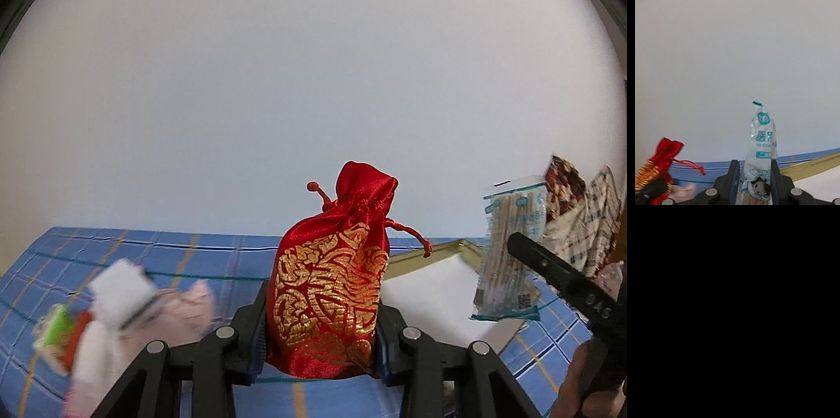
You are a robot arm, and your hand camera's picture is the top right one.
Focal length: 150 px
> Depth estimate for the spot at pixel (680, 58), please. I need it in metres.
Its depth is about 0.507 metres.
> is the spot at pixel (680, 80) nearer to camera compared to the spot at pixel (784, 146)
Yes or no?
no
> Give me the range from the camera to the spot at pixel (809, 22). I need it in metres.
Roughly 0.329 metres from the viewpoint.
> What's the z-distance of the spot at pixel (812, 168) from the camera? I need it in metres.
Close to 0.292 metres.
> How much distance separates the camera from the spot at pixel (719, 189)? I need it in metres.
Around 0.075 metres.
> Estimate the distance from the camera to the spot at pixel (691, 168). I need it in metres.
0.547 metres or so.
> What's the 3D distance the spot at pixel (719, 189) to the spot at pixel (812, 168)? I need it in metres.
About 0.305 metres.
